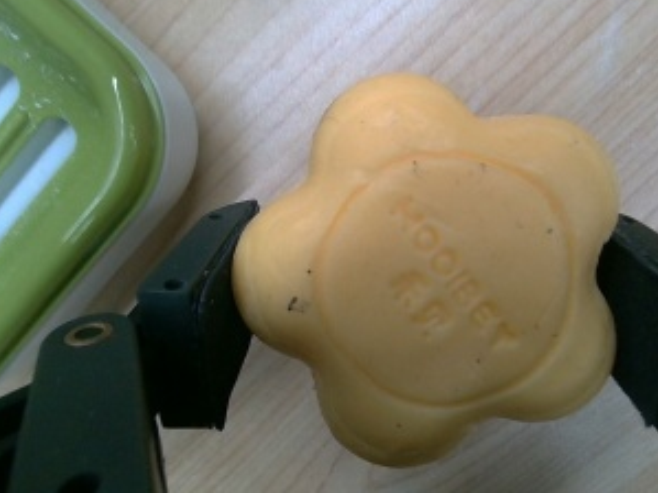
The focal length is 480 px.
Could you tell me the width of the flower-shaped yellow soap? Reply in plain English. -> To grasp the flower-shaped yellow soap, the gripper must open about 6 centimetres.
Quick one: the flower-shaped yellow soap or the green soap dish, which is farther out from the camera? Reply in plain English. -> As for the green soap dish and the flower-shaped yellow soap, the farther away is the green soap dish.
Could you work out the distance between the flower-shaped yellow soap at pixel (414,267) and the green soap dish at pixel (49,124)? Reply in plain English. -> distance from the flower-shaped yellow soap at pixel (414,267) to the green soap dish at pixel (49,124) is roughly 10 centimetres
